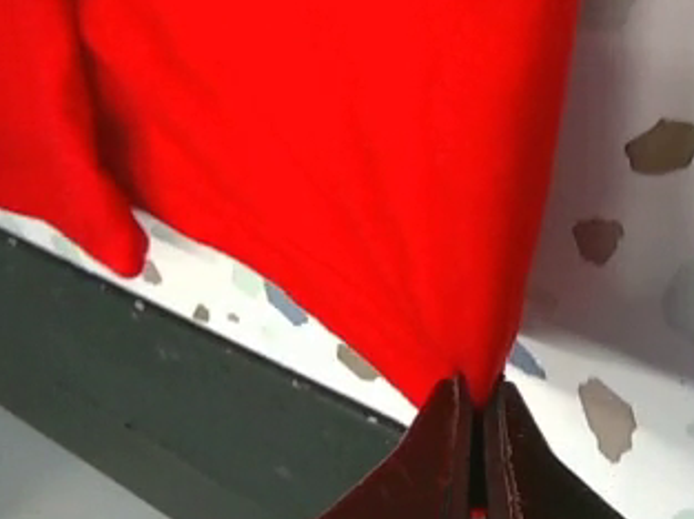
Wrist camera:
Looking at this photo, is the red cloth located at [318, 29] farther from the camera than pixel [125, 220]? Yes or no?
No
What's the range from the camera to pixel [258, 411]?
0.259 metres
Please compare pixel [471, 480] and pixel [524, 240] and say which is nearer to the camera.
Pixel [471, 480]
Pixel [692, 302] to the red cloth located at [318, 29], how far?
0.080 metres
Estimate the camera's range to pixel [100, 329].
0.303 metres
Range to pixel [85, 69]?
0.209 metres
Tell me the distance between the camera and pixel [692, 302].
0.139 metres
